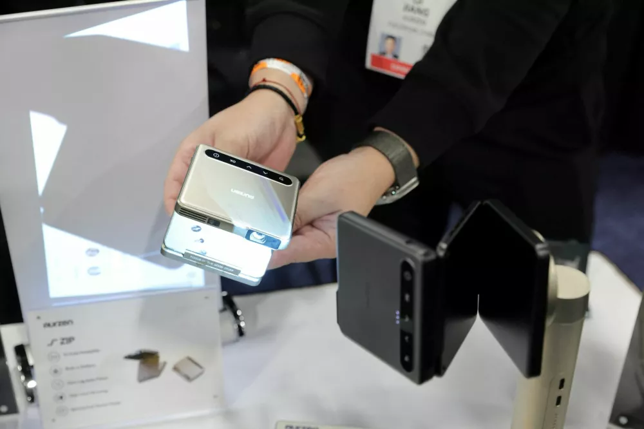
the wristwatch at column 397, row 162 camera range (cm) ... 77.2
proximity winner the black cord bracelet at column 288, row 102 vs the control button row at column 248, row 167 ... control button row
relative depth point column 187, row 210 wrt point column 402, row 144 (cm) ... -12.1
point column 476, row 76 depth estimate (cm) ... 76.0
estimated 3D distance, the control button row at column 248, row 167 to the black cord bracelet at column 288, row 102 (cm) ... 12.4
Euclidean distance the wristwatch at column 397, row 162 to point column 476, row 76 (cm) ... 9.8
